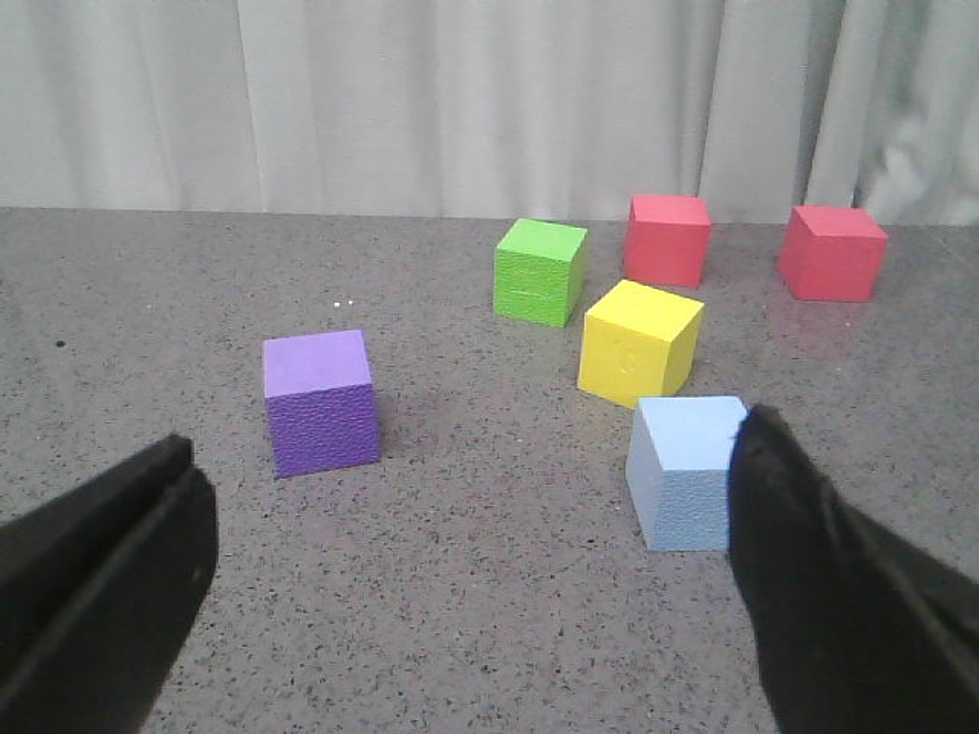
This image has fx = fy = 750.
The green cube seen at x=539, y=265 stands 0.061 m high.
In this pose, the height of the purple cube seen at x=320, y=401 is 0.060 m.
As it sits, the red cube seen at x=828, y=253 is 0.061 m tall.
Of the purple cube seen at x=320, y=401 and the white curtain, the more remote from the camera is the white curtain.
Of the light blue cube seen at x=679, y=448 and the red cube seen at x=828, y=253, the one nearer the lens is the light blue cube.
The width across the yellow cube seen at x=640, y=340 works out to 0.078 m.
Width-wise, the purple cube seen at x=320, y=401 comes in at 0.058 m.
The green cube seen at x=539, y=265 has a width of 0.068 m.
